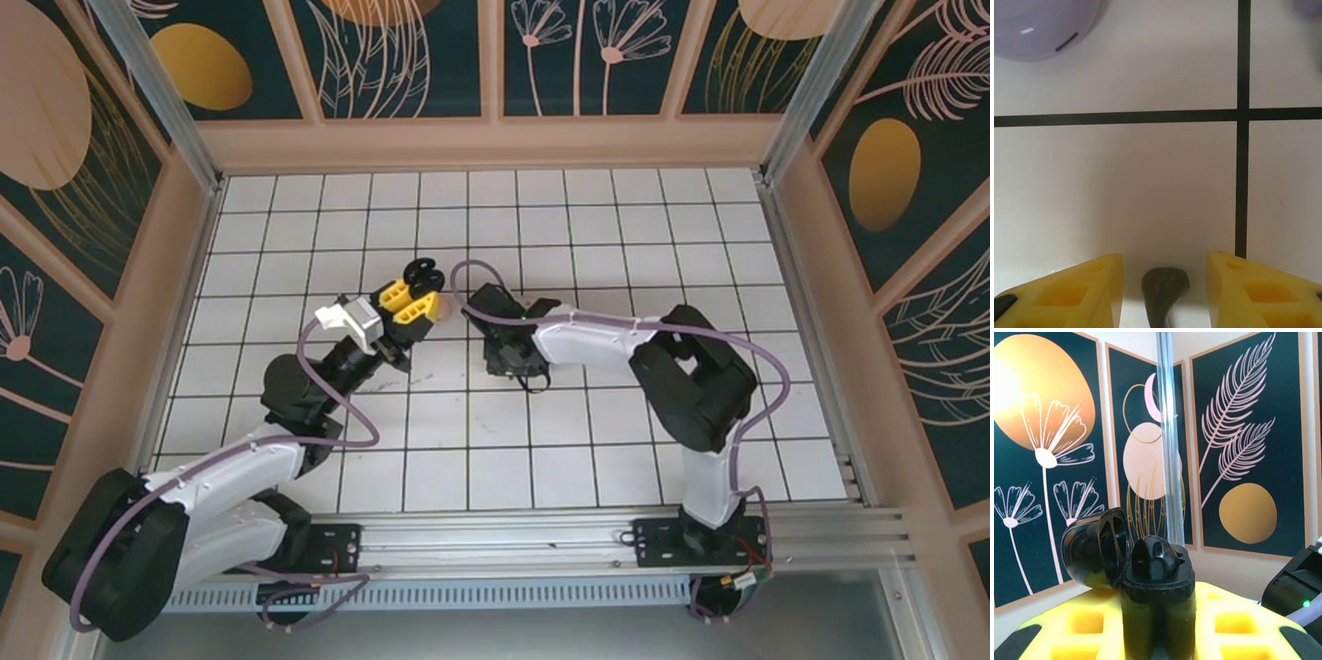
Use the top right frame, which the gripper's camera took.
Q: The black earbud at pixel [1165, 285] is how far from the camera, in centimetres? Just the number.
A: 9.0
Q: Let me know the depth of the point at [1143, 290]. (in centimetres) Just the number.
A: 9.3
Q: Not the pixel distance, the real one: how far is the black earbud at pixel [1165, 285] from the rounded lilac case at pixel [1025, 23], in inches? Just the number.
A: 3.5
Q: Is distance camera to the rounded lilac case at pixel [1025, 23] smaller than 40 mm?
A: No
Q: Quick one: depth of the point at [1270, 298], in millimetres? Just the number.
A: 71
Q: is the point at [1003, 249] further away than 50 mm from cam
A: Yes
